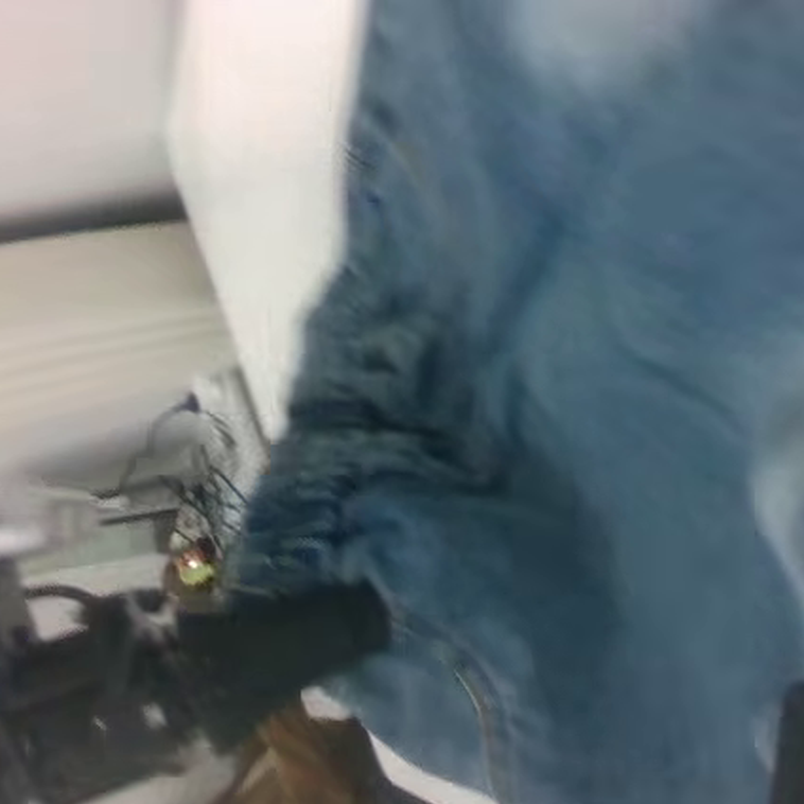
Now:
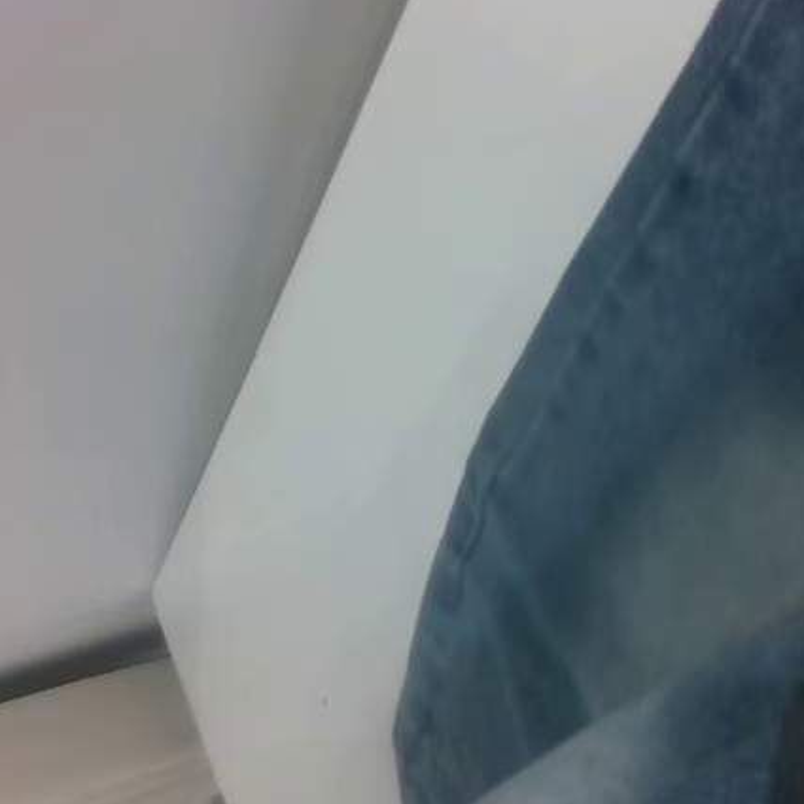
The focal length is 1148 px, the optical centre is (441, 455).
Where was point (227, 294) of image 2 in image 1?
out of view
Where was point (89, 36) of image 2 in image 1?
out of view
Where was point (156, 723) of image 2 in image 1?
[175, 277]
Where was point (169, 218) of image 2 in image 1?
out of view
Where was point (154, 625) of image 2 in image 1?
[166, 185]
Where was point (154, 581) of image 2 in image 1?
[167, 121]
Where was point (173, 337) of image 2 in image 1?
out of view
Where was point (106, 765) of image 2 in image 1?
[128, 308]
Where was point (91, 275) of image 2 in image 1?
out of view
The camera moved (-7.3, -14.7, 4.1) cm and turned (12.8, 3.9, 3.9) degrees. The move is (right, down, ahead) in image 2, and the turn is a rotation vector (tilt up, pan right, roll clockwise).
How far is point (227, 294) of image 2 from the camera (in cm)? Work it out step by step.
Same point in image 1: out of view, so can't triangulate
Estimated depth: about 58.0 cm
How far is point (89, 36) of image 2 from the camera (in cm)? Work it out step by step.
Same point in image 1: out of view, so can't triangulate
Estimated depth: about 39.1 cm
